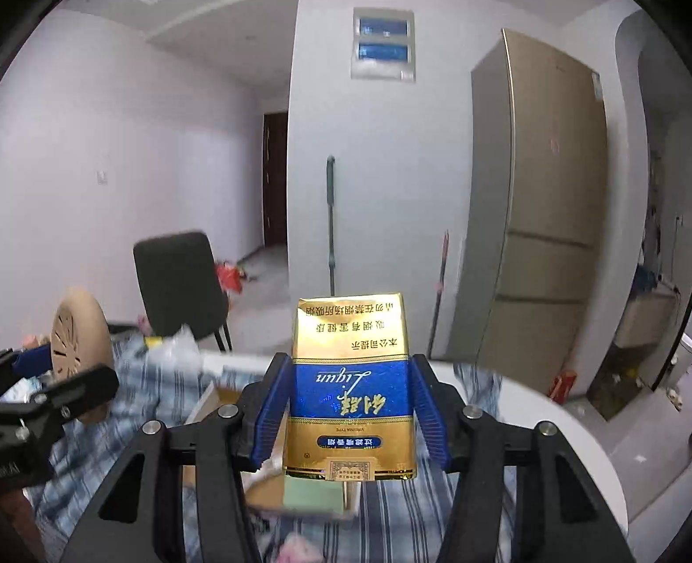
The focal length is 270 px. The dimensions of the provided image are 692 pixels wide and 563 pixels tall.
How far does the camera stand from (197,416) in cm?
31.6

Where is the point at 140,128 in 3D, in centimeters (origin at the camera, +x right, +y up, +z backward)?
(-154.8, 116.9, -135.0)

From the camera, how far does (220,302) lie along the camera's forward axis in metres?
1.212

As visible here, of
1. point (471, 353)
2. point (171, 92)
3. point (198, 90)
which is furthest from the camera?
point (198, 90)

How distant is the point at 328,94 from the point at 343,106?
10.4cm

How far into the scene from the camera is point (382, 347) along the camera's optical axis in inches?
4.43

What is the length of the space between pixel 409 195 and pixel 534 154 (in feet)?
2.205

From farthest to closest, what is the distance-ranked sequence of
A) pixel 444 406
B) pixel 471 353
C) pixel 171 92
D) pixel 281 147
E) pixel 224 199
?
pixel 281 147
pixel 224 199
pixel 171 92
pixel 471 353
pixel 444 406

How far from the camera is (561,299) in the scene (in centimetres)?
86.7

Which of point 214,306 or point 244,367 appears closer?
point 244,367

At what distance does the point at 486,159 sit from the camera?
38.48 inches

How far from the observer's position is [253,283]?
2868 mm

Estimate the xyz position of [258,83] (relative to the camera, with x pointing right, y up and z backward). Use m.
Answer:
(-1.164, 2.651, -2.770)

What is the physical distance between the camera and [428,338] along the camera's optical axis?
59.95 inches

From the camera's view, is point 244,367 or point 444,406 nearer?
point 444,406

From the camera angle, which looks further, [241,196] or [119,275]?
[241,196]

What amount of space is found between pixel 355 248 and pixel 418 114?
77.6 centimetres

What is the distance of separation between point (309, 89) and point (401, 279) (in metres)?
1.134

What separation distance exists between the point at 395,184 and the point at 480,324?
769mm

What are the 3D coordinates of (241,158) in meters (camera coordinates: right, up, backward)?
(-1.374, 1.624, -3.119)

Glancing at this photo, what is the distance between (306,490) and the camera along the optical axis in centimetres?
24.5

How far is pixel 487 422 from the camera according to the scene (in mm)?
65

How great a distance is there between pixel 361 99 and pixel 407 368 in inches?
54.94
